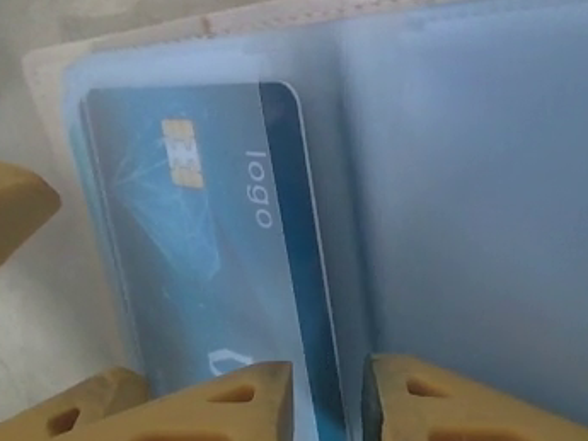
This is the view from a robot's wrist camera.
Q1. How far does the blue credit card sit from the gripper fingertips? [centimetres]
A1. 3.8 centimetres

